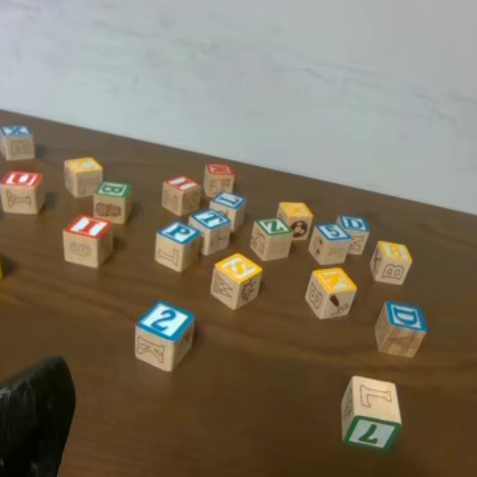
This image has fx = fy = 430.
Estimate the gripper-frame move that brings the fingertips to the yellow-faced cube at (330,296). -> Right 3.8cm; down 12.2cm; forward 23.4cm.
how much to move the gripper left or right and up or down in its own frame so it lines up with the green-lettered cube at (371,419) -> Right 5.3cm; down 13.9cm.
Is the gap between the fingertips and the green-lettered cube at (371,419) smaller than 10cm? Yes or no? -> No.
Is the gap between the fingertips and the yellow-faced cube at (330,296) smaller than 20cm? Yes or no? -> No.
